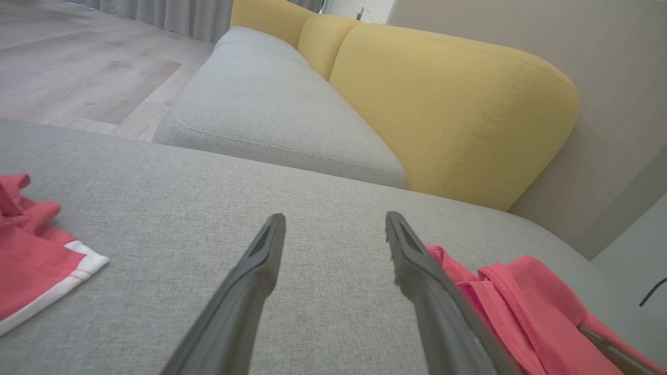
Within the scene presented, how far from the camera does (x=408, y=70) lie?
0.785 m

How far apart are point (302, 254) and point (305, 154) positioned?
13.00 inches

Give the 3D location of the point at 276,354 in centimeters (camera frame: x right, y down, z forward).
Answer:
(-3.4, 9.2, 14.9)

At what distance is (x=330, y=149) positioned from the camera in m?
0.547

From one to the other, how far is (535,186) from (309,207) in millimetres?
711

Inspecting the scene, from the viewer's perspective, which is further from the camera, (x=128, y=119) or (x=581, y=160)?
(x=128, y=119)

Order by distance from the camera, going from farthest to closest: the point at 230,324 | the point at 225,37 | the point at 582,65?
1. the point at 225,37
2. the point at 582,65
3. the point at 230,324

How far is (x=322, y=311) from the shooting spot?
181 mm

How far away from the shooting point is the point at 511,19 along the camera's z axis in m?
0.823

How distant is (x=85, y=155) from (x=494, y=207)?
823 mm

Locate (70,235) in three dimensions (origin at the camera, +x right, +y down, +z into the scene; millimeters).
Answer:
(-174, 24, 161)

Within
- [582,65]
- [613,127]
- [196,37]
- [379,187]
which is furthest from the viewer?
[196,37]

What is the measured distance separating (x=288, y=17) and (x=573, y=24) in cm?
222.9

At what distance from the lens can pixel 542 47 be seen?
28.45 inches

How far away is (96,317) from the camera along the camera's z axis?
0.432 ft

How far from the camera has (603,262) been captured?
2.367 ft

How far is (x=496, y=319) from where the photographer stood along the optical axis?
195 mm

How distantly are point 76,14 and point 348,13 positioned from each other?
2.365 meters

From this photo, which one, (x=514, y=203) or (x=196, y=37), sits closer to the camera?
(x=514, y=203)

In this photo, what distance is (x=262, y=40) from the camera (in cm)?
168.9

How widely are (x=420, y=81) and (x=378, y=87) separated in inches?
9.44

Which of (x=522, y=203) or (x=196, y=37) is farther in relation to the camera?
(x=196, y=37)

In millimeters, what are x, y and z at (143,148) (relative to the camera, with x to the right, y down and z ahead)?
(-224, -59, 294)
